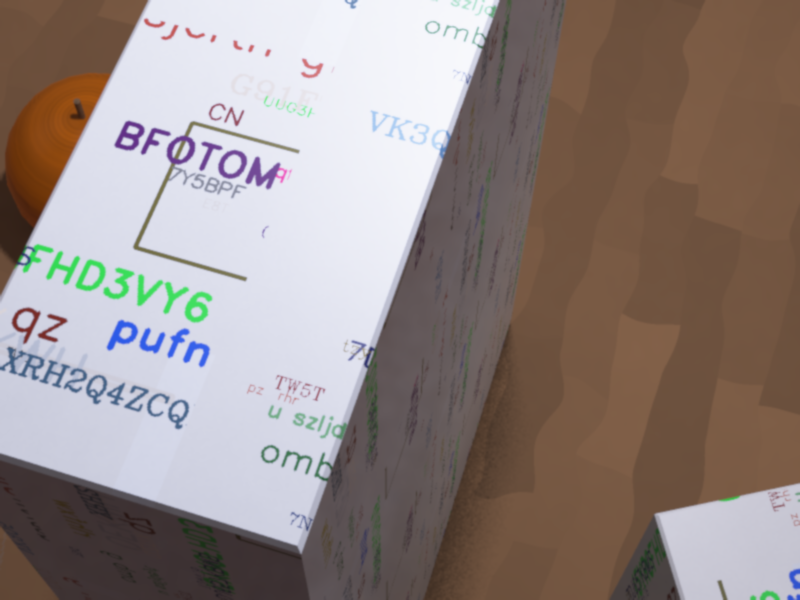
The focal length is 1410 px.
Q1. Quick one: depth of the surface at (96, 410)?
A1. 206 mm.

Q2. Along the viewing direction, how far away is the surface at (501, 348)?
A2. 552 mm.

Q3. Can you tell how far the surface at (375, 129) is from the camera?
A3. 229 mm.

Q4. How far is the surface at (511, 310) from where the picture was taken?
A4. 547 mm.

